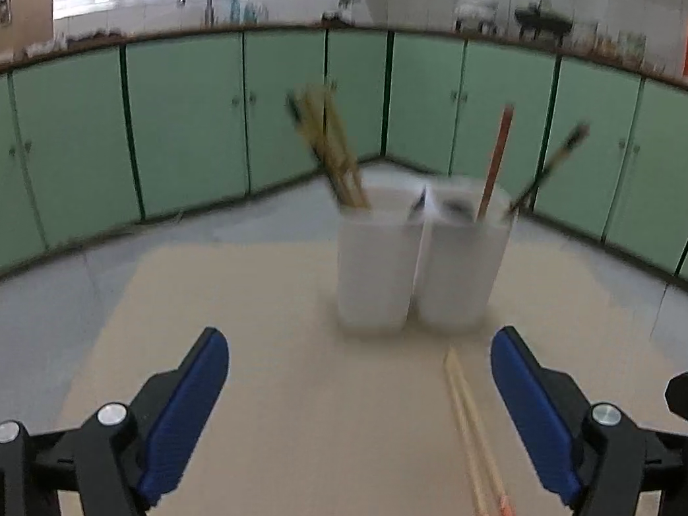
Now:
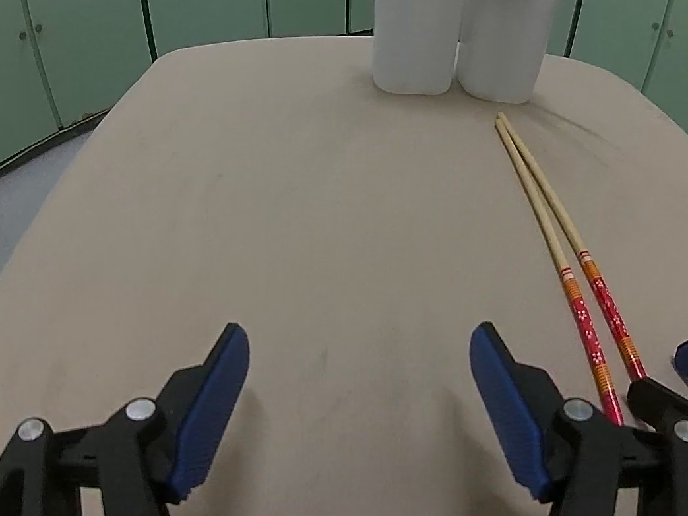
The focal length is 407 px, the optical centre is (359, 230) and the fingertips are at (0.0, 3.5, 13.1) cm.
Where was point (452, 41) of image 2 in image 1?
[408, 288]
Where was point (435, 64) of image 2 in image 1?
[392, 306]
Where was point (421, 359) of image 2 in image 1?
out of view
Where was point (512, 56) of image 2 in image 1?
[464, 289]
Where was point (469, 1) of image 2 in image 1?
[423, 257]
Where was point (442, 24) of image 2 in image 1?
[399, 275]
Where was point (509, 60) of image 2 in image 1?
[461, 292]
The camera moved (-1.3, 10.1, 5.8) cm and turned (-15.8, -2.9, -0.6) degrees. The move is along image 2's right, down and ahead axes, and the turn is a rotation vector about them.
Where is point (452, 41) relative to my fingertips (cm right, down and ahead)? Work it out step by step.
Same point in image 1: (408, 288)
Lens distortion: too large to triangulate
Depth by eye ≈ 28.9 cm
Right of the camera ≈ 7.3 cm
Down from the camera ≈ -14.9 cm
From the fingertips = (right, down, depth) - fingertips = (7.3, -14.9, 28.9) - (0.0, 3.5, 13.1) = (7.3, -18.4, 15.8) cm
Between the fingers? no
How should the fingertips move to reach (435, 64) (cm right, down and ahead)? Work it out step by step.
Same point in image 1: (392, 306)
Lens distortion: too large to triangulate
Depth by eye ≈ 30.1 cm
Right of the camera ≈ 6.0 cm
Down from the camera ≈ -13.3 cm
From the fingertips = (right, down, depth) - fingertips = (6.0, -13.3, 30.1) - (0.0, 3.5, 13.1) = (6.0, -16.8, 17.0) cm
Between the fingers? no
